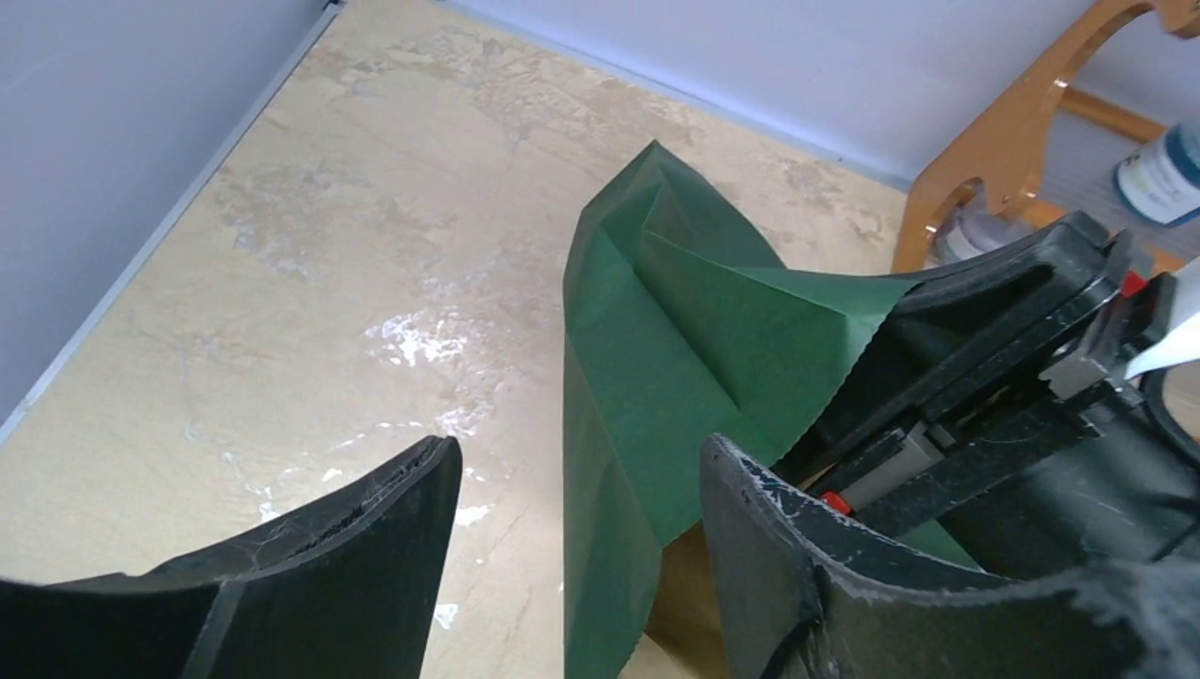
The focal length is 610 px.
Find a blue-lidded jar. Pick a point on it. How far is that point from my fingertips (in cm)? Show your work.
Where the fingertips would meet: at (578, 444), depth ≈ 14.8 cm
Blue-lidded jar: at (1156, 176), depth ≈ 43.3 cm
Forward = object depth − fingertip depth = 43.3 − 14.8 = 28.5 cm
Right of the fingertips ≈ 40.1 cm
Down from the fingertips ≈ -14.6 cm
Straight-line distance = √(forward² + right² + down²) = √(28.5² + 40.1² + (-14.6)²) = 51.3 cm
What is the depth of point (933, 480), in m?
0.15
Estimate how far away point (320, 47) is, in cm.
58.7
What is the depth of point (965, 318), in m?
0.14
